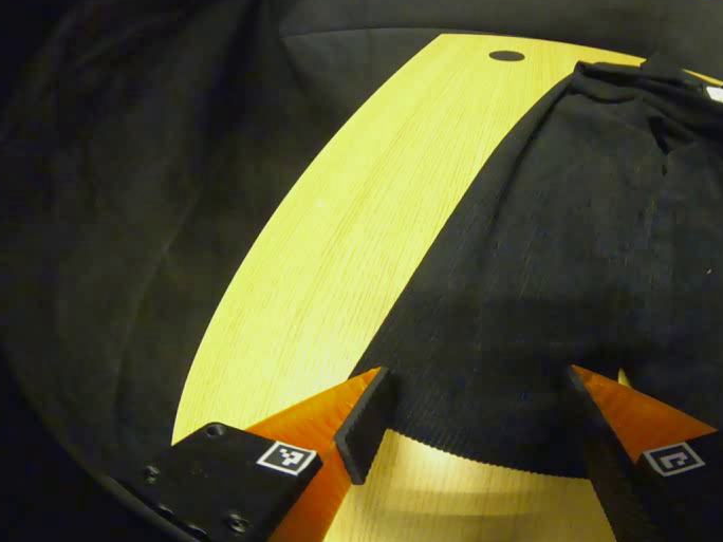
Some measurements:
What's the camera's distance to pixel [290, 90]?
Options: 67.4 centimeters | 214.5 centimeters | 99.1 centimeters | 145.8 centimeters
67.4 centimeters
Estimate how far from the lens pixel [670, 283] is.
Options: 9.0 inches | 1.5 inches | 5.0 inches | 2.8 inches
5.0 inches
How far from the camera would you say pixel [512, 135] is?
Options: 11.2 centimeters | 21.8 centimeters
21.8 centimeters
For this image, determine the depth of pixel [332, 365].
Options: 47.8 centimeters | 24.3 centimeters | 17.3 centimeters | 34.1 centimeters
17.3 centimeters
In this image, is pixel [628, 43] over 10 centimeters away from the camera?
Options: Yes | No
Yes
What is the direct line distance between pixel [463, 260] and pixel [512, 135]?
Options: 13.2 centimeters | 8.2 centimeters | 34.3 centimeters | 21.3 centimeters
13.2 centimeters
